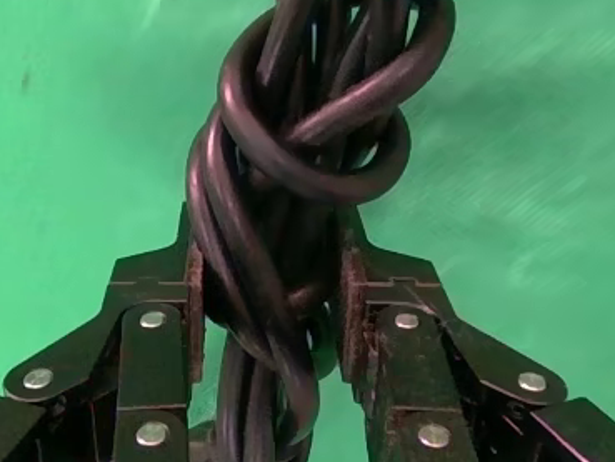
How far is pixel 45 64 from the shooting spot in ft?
0.698

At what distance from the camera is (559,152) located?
0.698 ft

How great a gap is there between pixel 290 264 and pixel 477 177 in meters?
0.089

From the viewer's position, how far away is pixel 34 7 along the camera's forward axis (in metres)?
0.208

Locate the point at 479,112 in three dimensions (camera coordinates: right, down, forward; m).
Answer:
(0.048, -0.033, 0.211)

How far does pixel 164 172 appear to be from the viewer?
21.8 centimetres

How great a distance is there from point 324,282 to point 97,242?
103 mm

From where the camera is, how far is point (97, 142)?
0.218 metres

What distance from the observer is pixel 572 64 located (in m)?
0.205

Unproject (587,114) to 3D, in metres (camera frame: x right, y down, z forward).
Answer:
(0.076, -0.032, 0.209)

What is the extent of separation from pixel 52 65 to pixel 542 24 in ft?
0.461

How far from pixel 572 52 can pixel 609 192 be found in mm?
41

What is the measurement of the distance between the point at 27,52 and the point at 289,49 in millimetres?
117

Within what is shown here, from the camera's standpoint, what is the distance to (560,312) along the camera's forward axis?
0.746 ft

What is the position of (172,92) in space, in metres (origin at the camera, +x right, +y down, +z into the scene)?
(-0.040, -0.041, 0.211)

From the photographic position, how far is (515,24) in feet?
0.665

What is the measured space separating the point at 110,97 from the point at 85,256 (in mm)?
52

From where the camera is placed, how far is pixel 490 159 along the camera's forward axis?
0.214m
